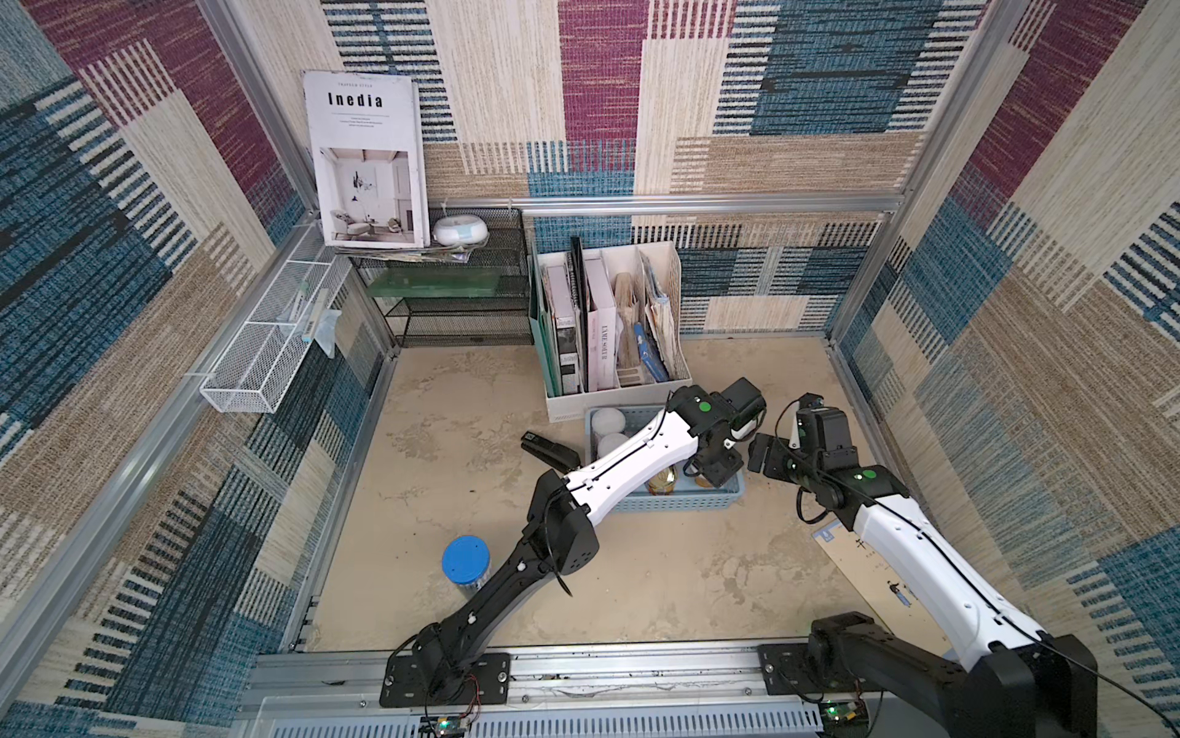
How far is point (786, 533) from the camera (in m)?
0.904
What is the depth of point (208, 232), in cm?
69.0
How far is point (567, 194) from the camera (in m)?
0.962
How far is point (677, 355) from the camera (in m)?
1.083
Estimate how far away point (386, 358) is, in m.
1.260
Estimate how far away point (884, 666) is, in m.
0.567
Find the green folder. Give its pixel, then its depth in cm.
(544, 327), 86.7 cm
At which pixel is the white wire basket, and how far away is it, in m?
(249, 376), 0.711 m
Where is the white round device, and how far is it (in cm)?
(450, 229), 89.6 cm
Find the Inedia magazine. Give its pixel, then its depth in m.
(371, 150), 0.782 m
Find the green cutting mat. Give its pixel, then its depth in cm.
(396, 282), 99.4 cm
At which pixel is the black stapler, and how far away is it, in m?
(558, 456), 0.961 m
